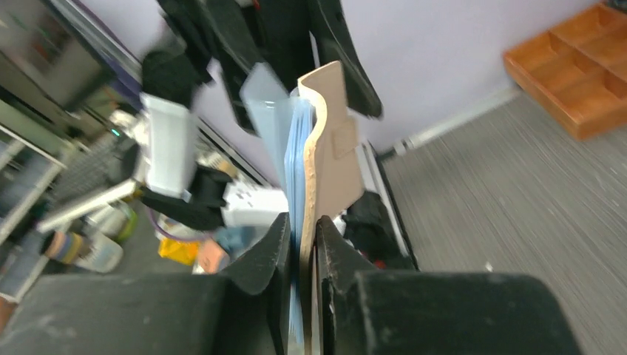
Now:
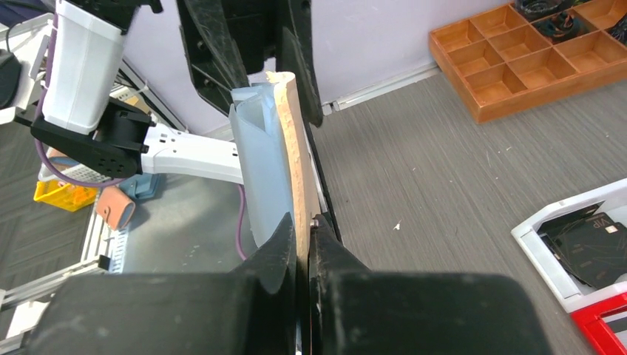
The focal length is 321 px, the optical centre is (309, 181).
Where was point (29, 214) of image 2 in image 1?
[157, 268]
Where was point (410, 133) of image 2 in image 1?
[494, 162]
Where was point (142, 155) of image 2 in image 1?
[223, 211]
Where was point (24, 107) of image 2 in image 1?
[140, 181]
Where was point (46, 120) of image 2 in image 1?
[151, 189]
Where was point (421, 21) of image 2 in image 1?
[490, 44]
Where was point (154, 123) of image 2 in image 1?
[234, 182]
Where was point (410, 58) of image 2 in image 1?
[485, 83]
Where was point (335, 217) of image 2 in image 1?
[416, 259]
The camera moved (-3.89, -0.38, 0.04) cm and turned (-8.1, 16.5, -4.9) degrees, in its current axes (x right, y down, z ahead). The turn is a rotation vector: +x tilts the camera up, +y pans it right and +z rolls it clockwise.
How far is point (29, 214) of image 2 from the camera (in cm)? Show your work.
In image 1: (157, 268)
Lens distortion: small
With the camera's turn undone = (157, 268) rotated by (8.1, -16.5, 4.9) degrees = (22, 214)
Parallax in x = 22 - 29 = -7 px, too small to triangulate
Estimated depth ~ 234.8 cm
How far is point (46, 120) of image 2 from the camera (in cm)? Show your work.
In image 1: (151, 189)
Lens distortion: small
With the camera's turn undone = (151, 189) rotated by (8.1, -16.5, 4.9) degrees = (12, 118)
Parallax in x = 12 - 46 = -34 px
Pixels from centre = 12 - 309 = -297 px
Depth = (focal length * move right - pixels from centre * move ahead) / parallax = (321 * (-3.89) - (-297) * 0.04) / (-34) = (-1248.69 - (-11.88)) / (-34) = -1236.81 / (-34) = 36.4 cm
